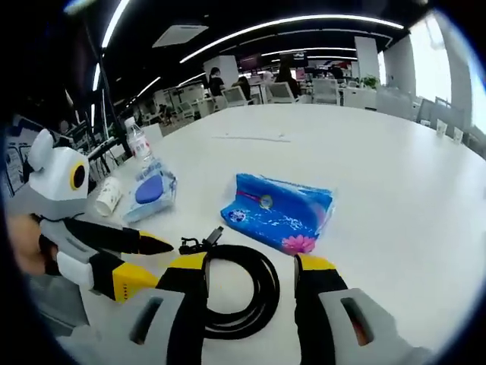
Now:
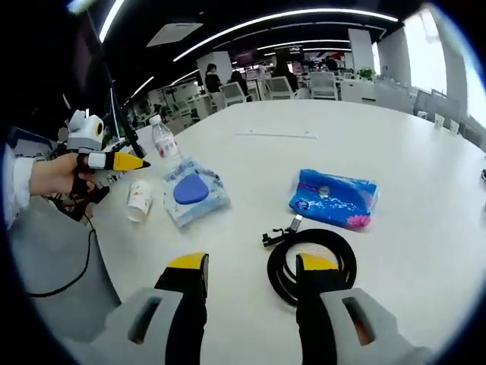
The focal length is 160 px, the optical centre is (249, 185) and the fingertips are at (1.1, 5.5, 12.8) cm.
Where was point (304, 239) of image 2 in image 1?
[222, 256]
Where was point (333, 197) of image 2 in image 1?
[276, 209]
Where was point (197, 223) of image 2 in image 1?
[144, 222]
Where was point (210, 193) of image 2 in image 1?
[162, 194]
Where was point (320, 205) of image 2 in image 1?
[256, 218]
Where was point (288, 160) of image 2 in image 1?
[251, 164]
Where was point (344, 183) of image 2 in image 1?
[290, 193]
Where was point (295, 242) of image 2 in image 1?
[213, 256]
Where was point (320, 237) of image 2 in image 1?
[239, 256]
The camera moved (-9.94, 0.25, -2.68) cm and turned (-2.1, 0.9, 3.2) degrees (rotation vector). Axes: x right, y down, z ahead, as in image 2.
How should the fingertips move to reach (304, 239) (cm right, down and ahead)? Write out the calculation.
Same point in image 1: (222, 256)
Lens distortion: too large to triangulate
Depth by eye ≈ 19.0 cm
Right of the camera ≈ 7.1 cm
Down from the camera ≈ 7.1 cm
From the fingertips = (right, down, depth) - fingertips = (7.1, 7.1, 19.0) - (1.1, 5.5, 12.8) = (6.0, 1.6, 6.2) cm
Between the fingers? no
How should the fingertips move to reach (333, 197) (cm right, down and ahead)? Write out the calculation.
Same point in image 1: (276, 209)
Lens distortion: too large to triangulate
Depth by eye ≈ 22.6 cm
Right of the camera ≈ 13.1 cm
Down from the camera ≈ 1.9 cm
From the fingertips = (right, down, depth) - fingertips = (13.1, 1.9, 22.6) - (1.1, 5.5, 12.8) = (12.0, -3.6, 9.8) cm
Between the fingers? no
